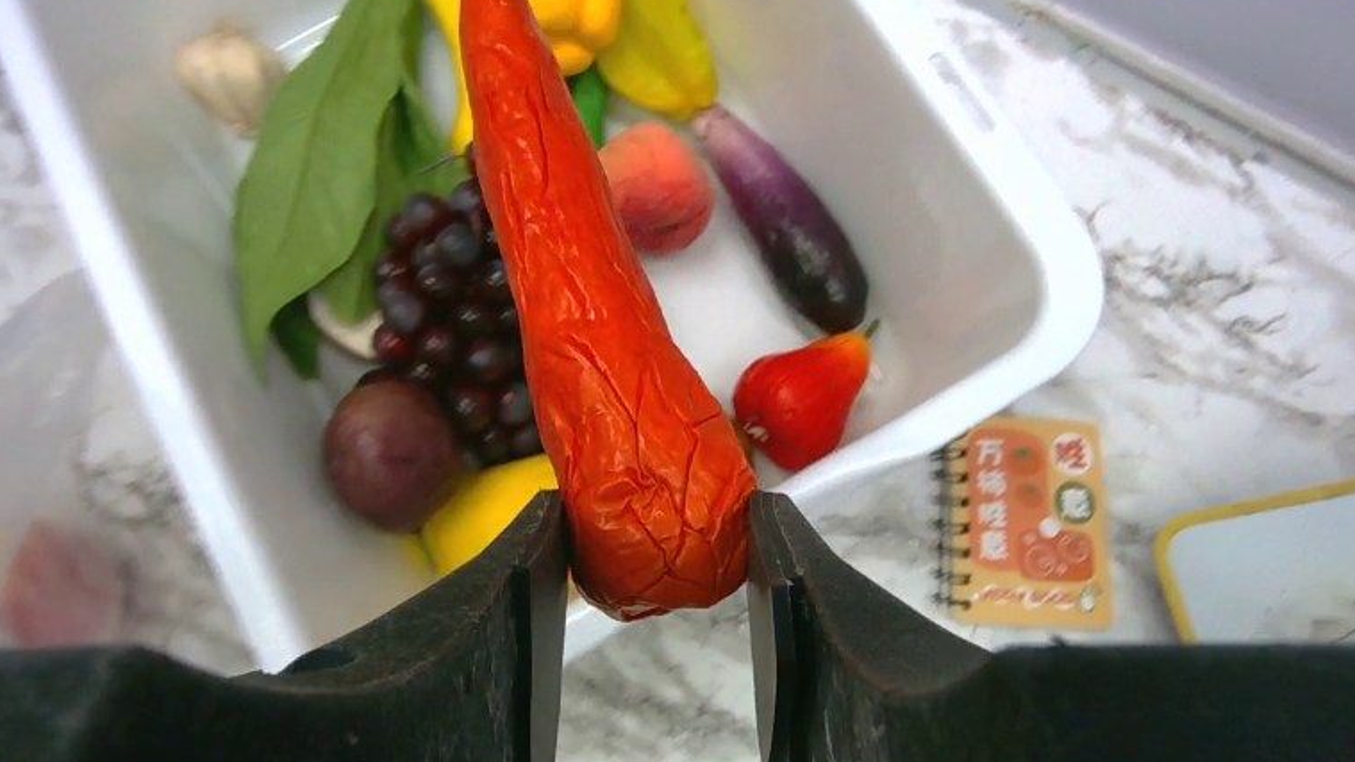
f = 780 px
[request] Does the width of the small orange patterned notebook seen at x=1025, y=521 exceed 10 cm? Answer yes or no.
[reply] No.
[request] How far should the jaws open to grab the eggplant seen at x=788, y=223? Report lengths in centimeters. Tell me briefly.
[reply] Approximately 4 cm.
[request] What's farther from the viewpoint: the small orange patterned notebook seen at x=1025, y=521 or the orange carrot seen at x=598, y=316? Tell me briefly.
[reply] I'd go with the small orange patterned notebook.
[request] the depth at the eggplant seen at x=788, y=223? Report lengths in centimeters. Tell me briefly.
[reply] I'd estimate 39 cm.
